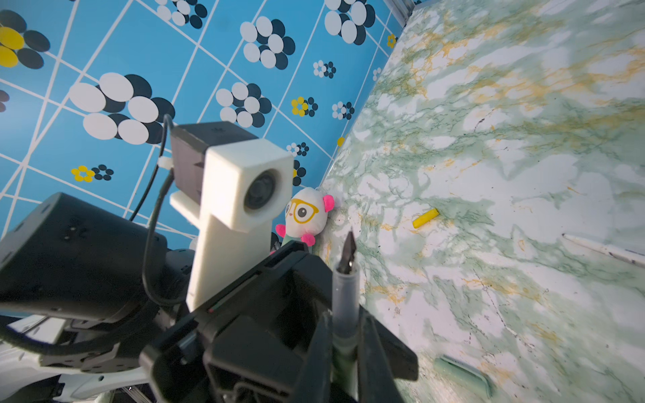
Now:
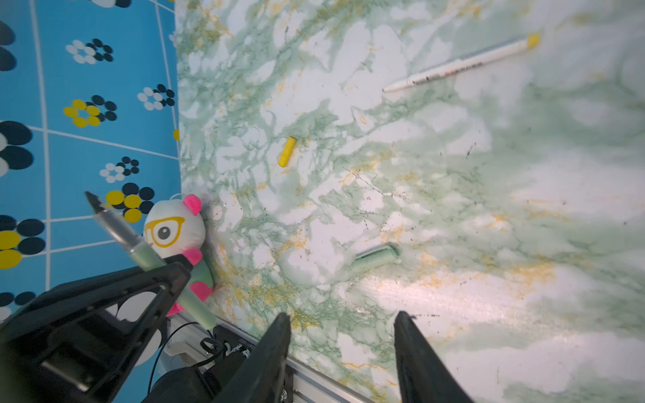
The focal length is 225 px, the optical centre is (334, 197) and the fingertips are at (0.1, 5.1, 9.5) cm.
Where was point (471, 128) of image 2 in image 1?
out of view
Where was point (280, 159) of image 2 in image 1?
[415, 219]
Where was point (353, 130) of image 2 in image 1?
[504, 246]
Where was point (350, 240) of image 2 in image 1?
[445, 337]
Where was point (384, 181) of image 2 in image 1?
[513, 316]
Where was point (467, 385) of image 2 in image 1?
out of view
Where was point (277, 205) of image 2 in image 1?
[391, 252]
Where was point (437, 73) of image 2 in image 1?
out of view
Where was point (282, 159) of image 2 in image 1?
[417, 220]
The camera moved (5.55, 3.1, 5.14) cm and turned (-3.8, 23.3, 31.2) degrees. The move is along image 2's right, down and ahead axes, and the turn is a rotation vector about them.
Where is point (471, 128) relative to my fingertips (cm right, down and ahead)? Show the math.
Same point in image 1: out of view, so can't triangulate
Depth: about 20.9 cm
Right of the camera: about 12.6 cm
Down from the camera: about -6.0 cm
Offset = (right, down, depth) - fingertips = (12.6, -6.0, 20.9) - (0.1, 5.1, 9.5) = (12.5, -11.1, 11.4) cm
Is that point where the fingertips would close? no
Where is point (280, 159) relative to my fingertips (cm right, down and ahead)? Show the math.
Same point in image 1: (415, 219)
Lens distortion: small
With the camera's turn undone = (415, 219) rotated by (3.8, -23.3, -31.2) degrees = (320, 185)
Disparity in x = 320 - 280 = 40 px
Pixels from centre = 320 - 334 = -14 px
Depth = (focal length * move right - pixels from centre * move ahead) / disparity = (225 * 5.55 - (-14) * 5.14) / 40 = (1248.75 - (-71.96)) / 40 = 1320.71 / 40 = 33.0 cm
Right of the camera: about -8.0 cm
Down from the camera: about -5.2 cm
Offset = (right, down, depth) - fingertips = (-8.0, -5.2, 33.0) - (0.1, 5.1, 9.5) = (-8.1, -10.3, 23.5) cm
Is that point where the fingertips would close? no
